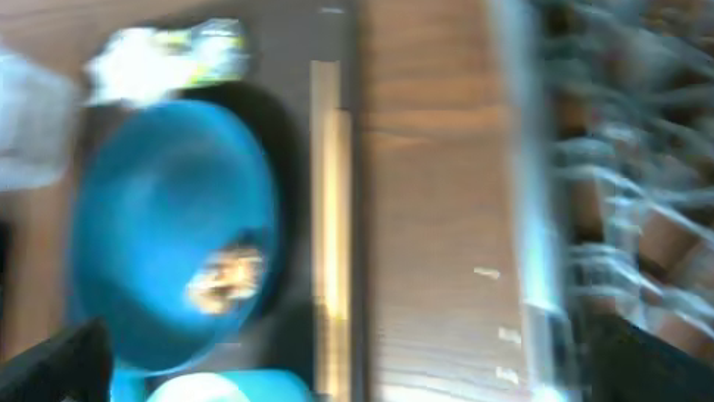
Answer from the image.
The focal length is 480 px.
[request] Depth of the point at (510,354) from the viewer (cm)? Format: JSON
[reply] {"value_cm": 28.7}
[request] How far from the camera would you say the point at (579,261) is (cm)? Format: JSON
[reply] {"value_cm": 26.6}
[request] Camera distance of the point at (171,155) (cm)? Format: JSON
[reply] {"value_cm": 40.3}
